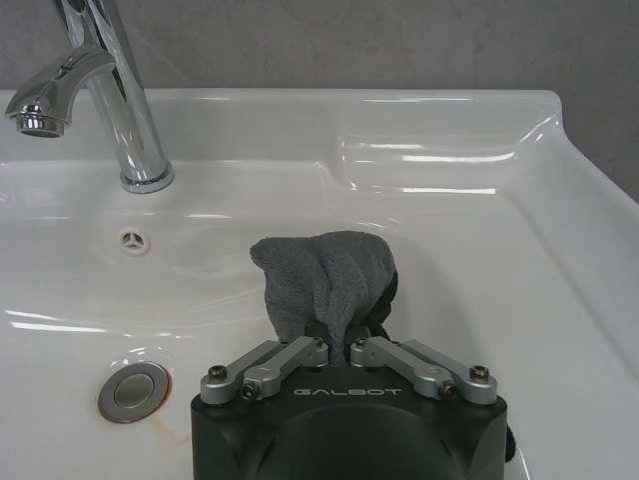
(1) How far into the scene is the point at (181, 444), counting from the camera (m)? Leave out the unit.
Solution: 0.325
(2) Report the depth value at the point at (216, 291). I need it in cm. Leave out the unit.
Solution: 37.7
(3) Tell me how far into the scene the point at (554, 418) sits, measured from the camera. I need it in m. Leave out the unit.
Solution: 0.205
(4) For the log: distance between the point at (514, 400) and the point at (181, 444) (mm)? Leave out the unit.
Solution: 261
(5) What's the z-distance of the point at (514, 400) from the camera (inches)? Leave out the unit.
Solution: 8.4
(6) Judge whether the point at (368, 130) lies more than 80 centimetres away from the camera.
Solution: No
